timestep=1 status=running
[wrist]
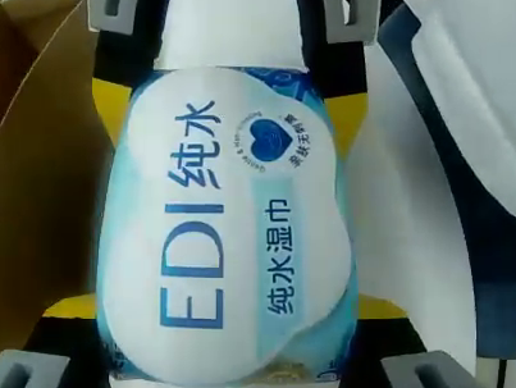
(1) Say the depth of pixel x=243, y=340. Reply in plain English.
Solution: Roughly 0.067 m.
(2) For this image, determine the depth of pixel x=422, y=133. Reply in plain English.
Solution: Close to 0.200 m.
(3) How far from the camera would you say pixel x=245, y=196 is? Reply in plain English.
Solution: 0.081 m or so.
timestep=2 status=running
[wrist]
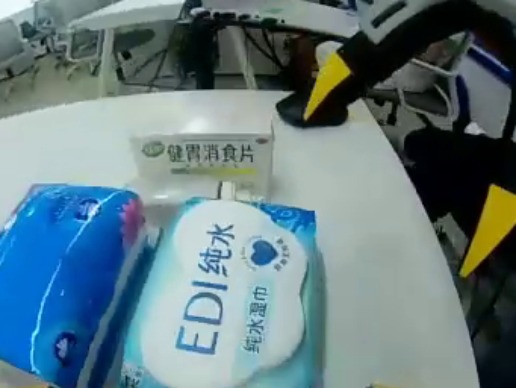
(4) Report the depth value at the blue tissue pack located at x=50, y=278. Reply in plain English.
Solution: That's 0.140 m.
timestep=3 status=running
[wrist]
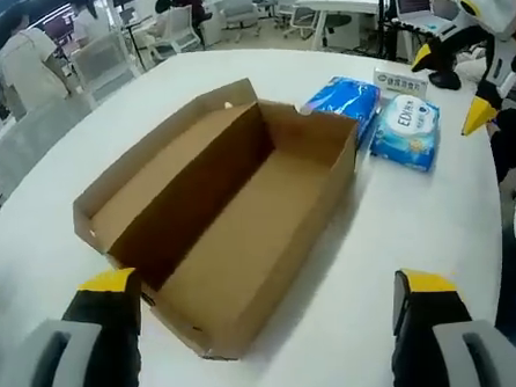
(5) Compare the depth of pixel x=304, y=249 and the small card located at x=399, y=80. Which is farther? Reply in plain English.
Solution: The small card located at x=399, y=80, it's more distant.
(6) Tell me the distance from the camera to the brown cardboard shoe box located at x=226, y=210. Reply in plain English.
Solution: Approximately 0.340 m.
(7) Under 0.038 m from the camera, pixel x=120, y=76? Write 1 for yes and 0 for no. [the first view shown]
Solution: 0
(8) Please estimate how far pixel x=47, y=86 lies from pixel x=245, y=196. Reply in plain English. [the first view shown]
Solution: Approximately 0.104 m.
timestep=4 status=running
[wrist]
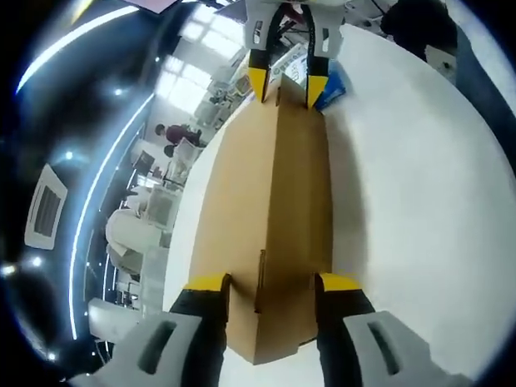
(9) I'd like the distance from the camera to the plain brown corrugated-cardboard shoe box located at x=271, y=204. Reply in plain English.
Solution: That's 0.115 m.
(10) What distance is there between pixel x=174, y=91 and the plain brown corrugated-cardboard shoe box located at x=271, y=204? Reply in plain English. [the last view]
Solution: My estimate is 5.796 m.
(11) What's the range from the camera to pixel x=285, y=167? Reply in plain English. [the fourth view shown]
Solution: The depth is 0.132 m.
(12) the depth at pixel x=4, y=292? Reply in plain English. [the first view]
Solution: Approximately 0.063 m.
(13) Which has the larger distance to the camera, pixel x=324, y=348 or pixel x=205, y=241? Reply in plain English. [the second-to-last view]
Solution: Probably pixel x=205, y=241.
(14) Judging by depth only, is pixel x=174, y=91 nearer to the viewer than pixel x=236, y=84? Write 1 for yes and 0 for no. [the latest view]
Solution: 0
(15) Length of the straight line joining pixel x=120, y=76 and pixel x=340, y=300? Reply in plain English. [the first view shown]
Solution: Estimated: 0.115 m.
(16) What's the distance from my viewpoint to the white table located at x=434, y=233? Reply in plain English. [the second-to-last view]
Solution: Around 0.248 m.
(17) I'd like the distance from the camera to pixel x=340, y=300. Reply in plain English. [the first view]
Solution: Approximately 0.077 m.
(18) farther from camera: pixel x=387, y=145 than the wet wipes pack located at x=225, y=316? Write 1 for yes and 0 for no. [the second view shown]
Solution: 1
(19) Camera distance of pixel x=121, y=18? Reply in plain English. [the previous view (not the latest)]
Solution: Pixel x=121, y=18 sits about 2.277 m away.
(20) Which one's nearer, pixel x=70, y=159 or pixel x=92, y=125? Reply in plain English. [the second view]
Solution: The nearer one is pixel x=70, y=159.
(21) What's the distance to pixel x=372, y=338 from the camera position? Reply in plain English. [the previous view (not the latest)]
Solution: Approximately 0.199 m.
